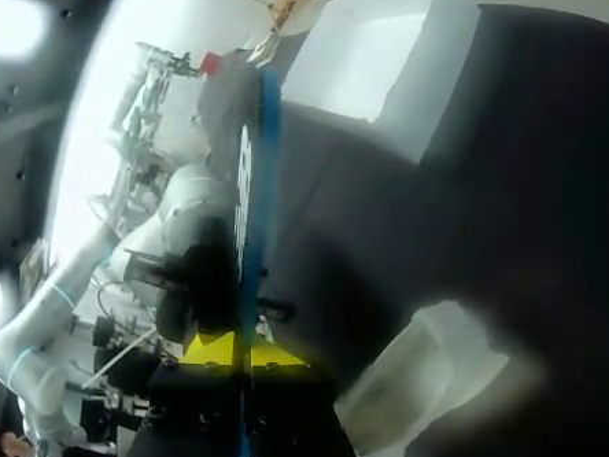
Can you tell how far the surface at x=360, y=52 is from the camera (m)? 0.529 m.
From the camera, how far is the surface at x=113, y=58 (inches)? 118.3 in.
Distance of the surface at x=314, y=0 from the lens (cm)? 316.3 cm.
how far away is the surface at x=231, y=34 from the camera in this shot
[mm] 3620 mm.
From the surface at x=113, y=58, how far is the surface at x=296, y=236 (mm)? 4403 mm.
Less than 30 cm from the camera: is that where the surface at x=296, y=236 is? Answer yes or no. No.
